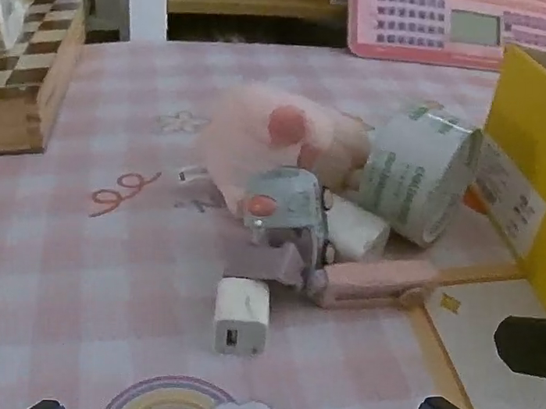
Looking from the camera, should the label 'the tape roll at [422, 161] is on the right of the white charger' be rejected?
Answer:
No.
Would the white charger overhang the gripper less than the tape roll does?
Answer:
Yes.
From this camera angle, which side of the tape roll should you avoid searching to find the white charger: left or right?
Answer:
Right.
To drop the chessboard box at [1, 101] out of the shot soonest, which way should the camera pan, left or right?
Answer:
Right.
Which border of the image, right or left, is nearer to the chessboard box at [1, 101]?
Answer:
Left.
